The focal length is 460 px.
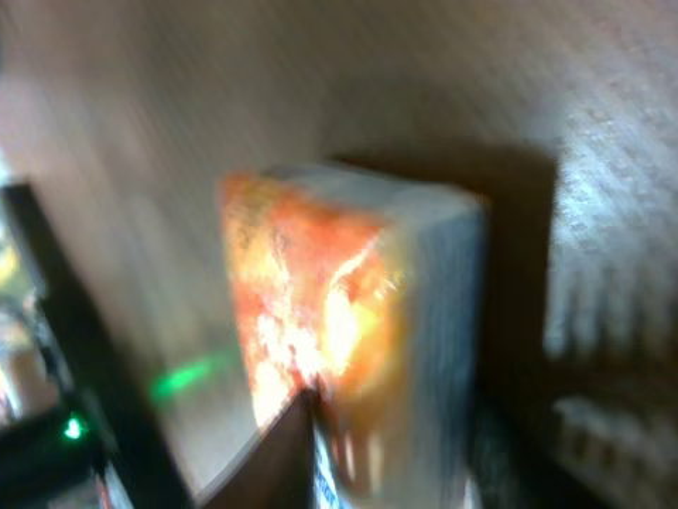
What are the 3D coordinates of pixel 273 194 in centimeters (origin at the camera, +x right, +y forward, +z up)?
(-1.2, 8.8, 1.1)

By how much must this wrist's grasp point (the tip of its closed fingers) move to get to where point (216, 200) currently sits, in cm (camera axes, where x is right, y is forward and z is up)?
(-4.7, 5.7, 5.2)

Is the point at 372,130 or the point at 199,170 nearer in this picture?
the point at 372,130

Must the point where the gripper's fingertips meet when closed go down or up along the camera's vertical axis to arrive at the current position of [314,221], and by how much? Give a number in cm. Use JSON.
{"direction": "up", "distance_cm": 4.0}

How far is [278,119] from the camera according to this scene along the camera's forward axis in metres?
0.12

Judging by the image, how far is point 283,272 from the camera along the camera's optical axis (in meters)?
0.09

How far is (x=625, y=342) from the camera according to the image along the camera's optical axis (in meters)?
0.07

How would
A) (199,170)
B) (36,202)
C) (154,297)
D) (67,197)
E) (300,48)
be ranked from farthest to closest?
(36,202) > (67,197) > (154,297) > (199,170) > (300,48)

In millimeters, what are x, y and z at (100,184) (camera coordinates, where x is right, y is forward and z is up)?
(-119, 241, 35)

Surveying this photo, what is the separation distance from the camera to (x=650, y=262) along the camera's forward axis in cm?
6.1

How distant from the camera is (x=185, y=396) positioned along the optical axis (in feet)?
0.79

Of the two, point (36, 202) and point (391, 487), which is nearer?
point (391, 487)

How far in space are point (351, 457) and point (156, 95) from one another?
13.9 cm

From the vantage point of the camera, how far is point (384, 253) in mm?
66

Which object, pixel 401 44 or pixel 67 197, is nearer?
pixel 401 44

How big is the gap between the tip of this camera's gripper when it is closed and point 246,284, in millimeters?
40

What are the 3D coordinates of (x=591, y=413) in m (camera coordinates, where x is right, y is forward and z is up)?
(0.043, 0.074, -0.027)

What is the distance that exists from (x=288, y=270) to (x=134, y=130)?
13.5 cm

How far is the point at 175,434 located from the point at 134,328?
0.07 metres

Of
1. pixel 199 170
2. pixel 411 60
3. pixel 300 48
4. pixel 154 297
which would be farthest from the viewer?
pixel 154 297

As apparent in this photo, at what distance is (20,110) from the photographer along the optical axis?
1.067 ft

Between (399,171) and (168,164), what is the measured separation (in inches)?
4.36

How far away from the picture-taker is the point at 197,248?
17.5 centimetres

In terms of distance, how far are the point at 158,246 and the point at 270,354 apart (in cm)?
12.7

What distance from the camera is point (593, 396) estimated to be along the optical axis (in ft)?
0.24

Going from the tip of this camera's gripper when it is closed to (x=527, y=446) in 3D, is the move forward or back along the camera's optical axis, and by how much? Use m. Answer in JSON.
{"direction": "back", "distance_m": 0.031}

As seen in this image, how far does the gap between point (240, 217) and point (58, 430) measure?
0.998 ft
